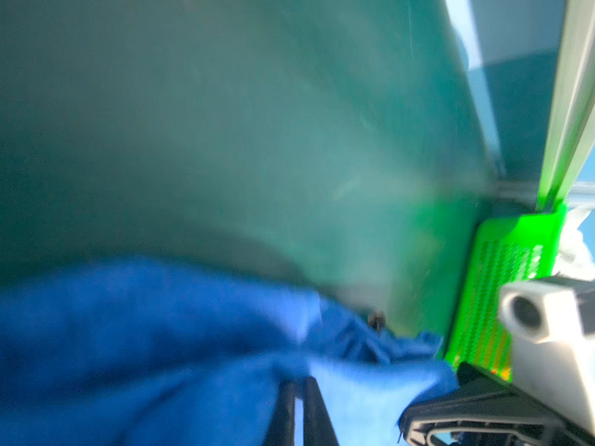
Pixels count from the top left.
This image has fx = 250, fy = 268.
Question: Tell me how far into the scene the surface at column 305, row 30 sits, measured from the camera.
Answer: about 8.8 cm

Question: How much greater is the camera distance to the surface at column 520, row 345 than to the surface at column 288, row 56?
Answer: about 8.4 cm

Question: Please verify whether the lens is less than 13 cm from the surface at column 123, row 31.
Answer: yes

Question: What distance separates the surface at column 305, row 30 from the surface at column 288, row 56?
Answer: about 1.2 cm

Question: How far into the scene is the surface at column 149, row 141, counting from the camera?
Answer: about 6.3 cm

